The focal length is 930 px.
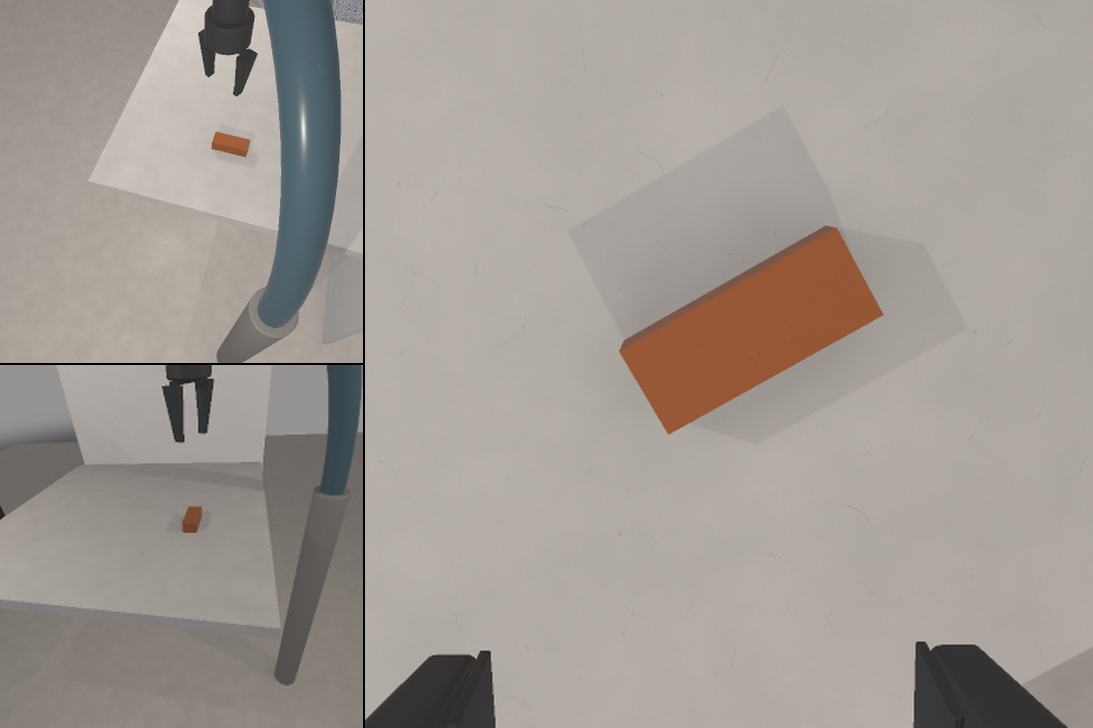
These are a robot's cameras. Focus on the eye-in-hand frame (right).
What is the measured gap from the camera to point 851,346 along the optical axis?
1.138 feet

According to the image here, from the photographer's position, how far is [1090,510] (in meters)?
0.36

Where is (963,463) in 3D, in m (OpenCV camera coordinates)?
(0.088, 0.037, 0.356)

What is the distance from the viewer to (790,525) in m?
0.36

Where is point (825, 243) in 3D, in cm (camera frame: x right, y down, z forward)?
(3.2, -4.0, 31.4)

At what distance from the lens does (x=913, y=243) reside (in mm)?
341

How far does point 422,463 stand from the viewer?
34.7 centimetres

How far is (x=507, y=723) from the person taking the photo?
0.37 metres

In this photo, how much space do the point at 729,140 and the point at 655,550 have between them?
0.511 ft

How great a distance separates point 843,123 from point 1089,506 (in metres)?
0.17

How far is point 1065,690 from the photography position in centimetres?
134.4

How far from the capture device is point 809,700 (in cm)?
37.0

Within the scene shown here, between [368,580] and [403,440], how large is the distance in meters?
0.06

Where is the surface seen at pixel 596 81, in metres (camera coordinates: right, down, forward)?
(-0.047, -0.099, 0.327)

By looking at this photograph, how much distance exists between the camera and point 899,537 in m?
0.36
